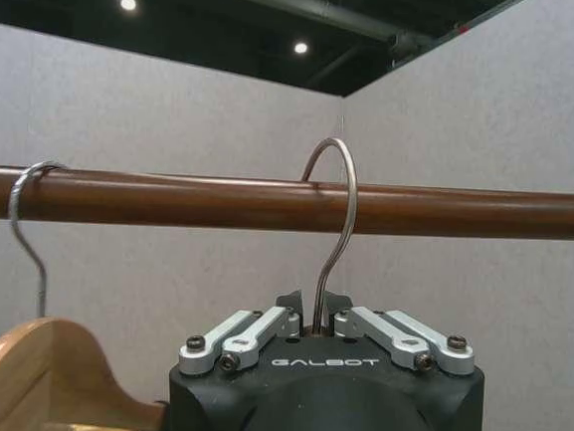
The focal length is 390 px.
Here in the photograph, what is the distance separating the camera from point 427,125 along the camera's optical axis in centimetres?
83.6

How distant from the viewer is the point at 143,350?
0.827 meters

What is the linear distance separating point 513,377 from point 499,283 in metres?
0.156

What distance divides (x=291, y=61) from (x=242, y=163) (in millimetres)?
2324

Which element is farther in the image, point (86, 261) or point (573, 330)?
point (86, 261)

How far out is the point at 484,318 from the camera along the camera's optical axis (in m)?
0.692

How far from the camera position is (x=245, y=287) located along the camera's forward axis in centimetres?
93.6

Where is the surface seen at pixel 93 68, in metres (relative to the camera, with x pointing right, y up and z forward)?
(-0.411, 0.313, 0.824)

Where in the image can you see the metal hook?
(352, 193)

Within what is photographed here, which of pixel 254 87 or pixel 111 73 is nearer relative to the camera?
pixel 111 73

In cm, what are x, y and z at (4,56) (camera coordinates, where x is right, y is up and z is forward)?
(-55.2, 31.2, 76.2)

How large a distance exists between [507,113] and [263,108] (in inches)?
21.87

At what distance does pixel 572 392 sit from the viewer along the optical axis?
0.562m

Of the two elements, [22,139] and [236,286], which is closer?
[22,139]

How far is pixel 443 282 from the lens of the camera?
0.777m

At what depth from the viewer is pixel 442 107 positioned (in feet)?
2.644

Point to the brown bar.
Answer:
(179, 200)

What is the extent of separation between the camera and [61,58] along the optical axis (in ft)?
2.627

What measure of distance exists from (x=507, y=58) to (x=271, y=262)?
2.150 ft
